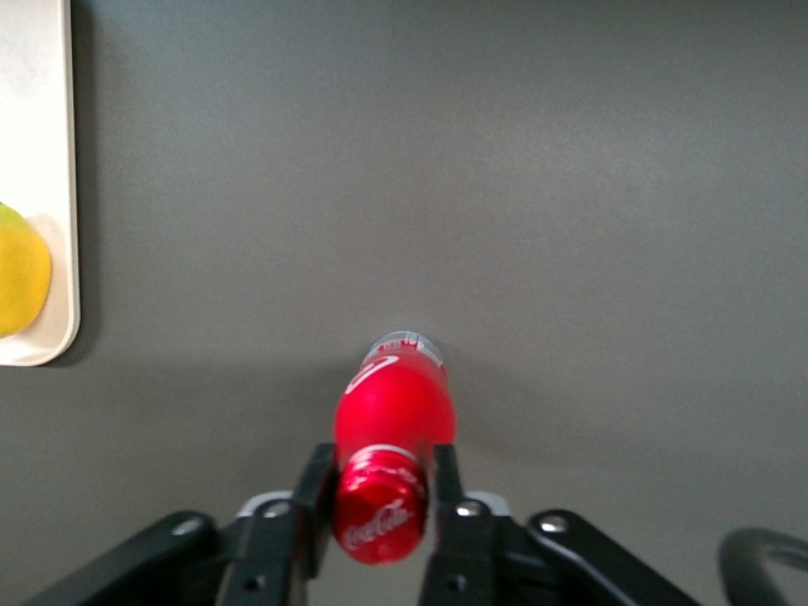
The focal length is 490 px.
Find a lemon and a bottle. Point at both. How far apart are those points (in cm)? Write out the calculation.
Lemon: pixel (23, 249), depth ≈ 28.9 cm
Bottle: pixel (394, 410), depth ≈ 16.8 cm
Offset across the image ≈ 23.7 cm
Depth offset = 28.9 - 16.8 = 12.1 cm
Straight-line distance = sqrt(offset across the image^2 + depth offset^2) = sqrt(23.7^2 + 12.1^2) = 26.6 cm
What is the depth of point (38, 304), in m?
0.303
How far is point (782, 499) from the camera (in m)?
0.312
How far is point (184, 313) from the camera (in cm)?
31.3
